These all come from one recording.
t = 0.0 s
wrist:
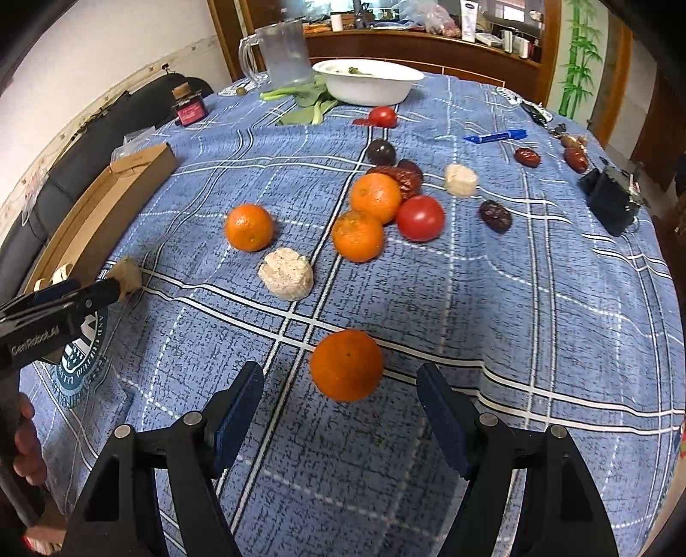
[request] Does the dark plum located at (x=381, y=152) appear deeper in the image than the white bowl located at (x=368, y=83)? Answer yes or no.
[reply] no
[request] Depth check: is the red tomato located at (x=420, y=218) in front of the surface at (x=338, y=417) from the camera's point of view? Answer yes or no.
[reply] no
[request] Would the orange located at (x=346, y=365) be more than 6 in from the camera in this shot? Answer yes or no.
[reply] no
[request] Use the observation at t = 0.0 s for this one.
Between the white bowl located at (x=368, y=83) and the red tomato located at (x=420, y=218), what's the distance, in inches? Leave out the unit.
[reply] 9
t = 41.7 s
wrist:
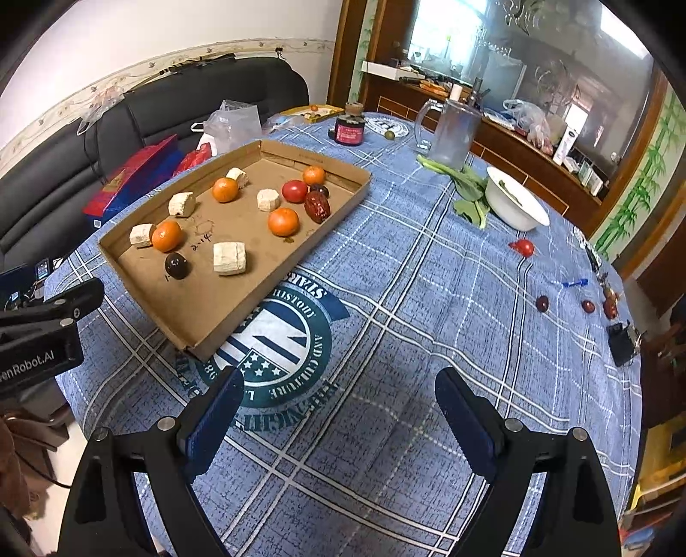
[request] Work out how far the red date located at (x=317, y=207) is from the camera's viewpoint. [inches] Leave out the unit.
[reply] 11
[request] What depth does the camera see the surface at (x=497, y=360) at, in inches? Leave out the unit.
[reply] 9
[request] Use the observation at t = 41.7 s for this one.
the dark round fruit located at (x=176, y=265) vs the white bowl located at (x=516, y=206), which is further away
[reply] white bowl
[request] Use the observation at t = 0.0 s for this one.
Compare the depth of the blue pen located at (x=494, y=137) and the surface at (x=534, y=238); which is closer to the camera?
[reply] surface at (x=534, y=238)
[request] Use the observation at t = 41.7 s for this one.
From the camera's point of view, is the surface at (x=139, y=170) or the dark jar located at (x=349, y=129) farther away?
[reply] surface at (x=139, y=170)
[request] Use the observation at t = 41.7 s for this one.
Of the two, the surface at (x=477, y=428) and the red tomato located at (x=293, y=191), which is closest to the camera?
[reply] surface at (x=477, y=428)
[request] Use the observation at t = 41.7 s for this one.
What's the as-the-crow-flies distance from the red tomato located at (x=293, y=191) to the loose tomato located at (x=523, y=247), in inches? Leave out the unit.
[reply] 14
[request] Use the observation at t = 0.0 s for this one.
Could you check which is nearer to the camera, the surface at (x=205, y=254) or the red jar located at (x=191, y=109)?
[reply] surface at (x=205, y=254)
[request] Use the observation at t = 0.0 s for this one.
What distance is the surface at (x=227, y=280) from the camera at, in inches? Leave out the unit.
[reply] 7
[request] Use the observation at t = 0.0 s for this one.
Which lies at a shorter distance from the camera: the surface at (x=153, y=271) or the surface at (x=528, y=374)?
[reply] surface at (x=528, y=374)
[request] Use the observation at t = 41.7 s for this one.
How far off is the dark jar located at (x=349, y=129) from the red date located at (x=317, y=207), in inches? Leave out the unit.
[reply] 10
